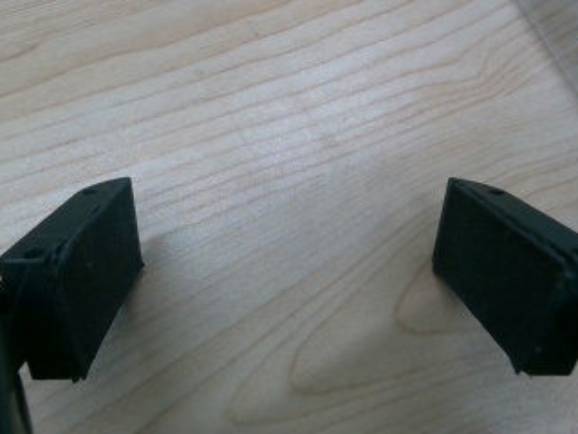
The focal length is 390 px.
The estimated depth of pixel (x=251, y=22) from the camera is 136 millimeters.
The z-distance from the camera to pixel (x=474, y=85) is 131 millimeters.
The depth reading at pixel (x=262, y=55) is 130 millimeters.
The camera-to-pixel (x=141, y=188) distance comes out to 107 millimeters.
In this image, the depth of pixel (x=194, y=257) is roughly 101 millimeters.
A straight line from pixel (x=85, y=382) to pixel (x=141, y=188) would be 51 millimeters long.
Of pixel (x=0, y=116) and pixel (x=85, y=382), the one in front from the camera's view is pixel (x=85, y=382).
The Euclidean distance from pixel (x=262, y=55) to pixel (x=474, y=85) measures 70 millimeters.
